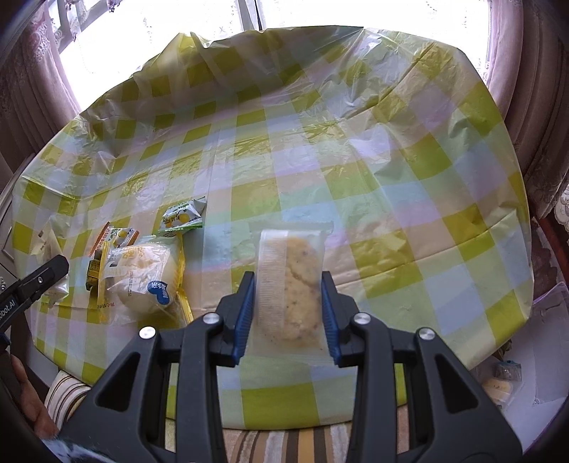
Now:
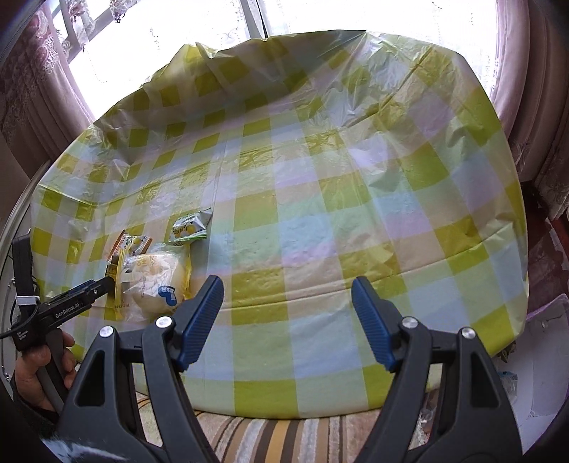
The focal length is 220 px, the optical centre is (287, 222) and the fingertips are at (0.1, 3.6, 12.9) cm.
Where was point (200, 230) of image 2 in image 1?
[195, 218]
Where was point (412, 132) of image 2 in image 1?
[414, 124]
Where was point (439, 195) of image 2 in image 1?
[444, 184]
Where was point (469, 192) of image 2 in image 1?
[473, 182]
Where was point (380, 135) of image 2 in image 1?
[381, 126]
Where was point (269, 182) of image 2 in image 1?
[267, 170]
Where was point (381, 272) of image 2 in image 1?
[395, 260]
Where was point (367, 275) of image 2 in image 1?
[380, 263]
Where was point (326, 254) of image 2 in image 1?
[337, 242]
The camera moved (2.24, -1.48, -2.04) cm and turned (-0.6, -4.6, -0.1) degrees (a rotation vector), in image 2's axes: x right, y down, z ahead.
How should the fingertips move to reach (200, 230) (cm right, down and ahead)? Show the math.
Same point in image 1: (195, 218)
Lens distortion: small
Without the rotation = (195, 218) rotated by (0.6, 4.6, 0.1) degrees = (215, 216)
Parallax in x = 215 − 200 = 15 px
Pixels from centre = 215 − 287 = -72 px
Depth = (focal length × move right − pixels from centre × move ahead) ÷ parallax = (220 × 2.24 − (-72) × (-2.04)) ÷ 15 = (492.8 − 146.88) ÷ 15 = 345.92 ÷ 15 = 23.1 cm
Right of the camera ≈ -9.7 cm
Down from the camera ≈ 0.9 cm
From the fingertips = (right, down, depth) − fingertips = (-9.7, 0.9, 23.1) − (0.1, 3.6, 12.9) = (-9.8, -2.7, 10.2) cm
Between the fingers? no
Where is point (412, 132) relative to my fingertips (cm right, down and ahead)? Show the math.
Same point in image 1: (414, 124)
Lens distortion: too large to triangulate
Estimated depth ≈ 25.0 cm
Right of the camera ≈ 17.3 cm
Down from the camera ≈ -12.4 cm
From the fingertips = (right, down, depth) − fingertips = (17.3, -12.4, 25.0) − (0.1, 3.6, 12.9) = (17.2, -16.0, 12.1) cm
Between the fingers? no
